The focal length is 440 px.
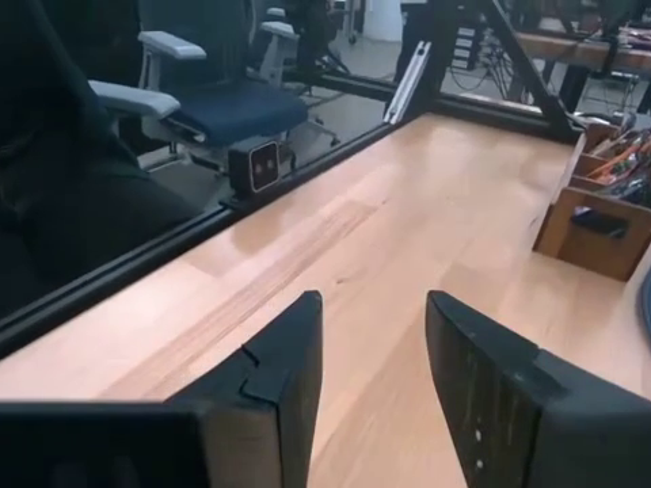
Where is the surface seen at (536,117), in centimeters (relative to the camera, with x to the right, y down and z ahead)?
(33.5, -20.1, 69.5)

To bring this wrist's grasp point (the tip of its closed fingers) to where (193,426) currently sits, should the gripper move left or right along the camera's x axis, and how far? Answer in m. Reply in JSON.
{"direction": "left", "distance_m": 0.022}

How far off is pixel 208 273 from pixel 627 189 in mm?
351

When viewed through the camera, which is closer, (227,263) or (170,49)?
(227,263)

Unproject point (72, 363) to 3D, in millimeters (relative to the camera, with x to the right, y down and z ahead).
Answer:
(-152, 72, 263)

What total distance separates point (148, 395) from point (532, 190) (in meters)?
0.458

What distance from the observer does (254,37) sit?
7.017 ft

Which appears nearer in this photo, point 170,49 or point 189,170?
point 170,49

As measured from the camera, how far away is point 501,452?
6.9cm

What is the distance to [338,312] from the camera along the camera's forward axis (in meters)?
0.316

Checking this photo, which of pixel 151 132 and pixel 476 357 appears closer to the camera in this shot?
pixel 476 357

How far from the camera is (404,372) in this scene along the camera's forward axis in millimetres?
274

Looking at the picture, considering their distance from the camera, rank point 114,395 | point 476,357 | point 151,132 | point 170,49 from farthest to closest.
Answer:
point 151,132 > point 170,49 > point 114,395 > point 476,357

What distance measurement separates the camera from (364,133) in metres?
0.645

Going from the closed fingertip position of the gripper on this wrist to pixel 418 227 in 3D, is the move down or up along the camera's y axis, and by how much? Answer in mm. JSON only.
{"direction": "up", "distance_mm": 35}

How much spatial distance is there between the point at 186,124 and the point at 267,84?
63.2 centimetres

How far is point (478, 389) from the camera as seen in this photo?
7.7 centimetres

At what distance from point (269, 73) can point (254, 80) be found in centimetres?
11.2

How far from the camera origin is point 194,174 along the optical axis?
2198 millimetres

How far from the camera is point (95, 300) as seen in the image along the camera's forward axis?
31.4 centimetres

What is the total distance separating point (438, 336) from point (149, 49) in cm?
153.8

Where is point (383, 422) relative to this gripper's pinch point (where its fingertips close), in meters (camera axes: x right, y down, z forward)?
(0.021, 0.080, 0.134)

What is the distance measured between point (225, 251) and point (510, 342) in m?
0.317

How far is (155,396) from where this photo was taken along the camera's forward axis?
248 mm

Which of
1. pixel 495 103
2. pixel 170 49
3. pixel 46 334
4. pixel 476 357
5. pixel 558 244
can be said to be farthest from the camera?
pixel 170 49

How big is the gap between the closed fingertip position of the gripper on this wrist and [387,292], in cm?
23.4

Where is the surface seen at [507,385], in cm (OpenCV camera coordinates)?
(2.8, 2.2, 6.7)
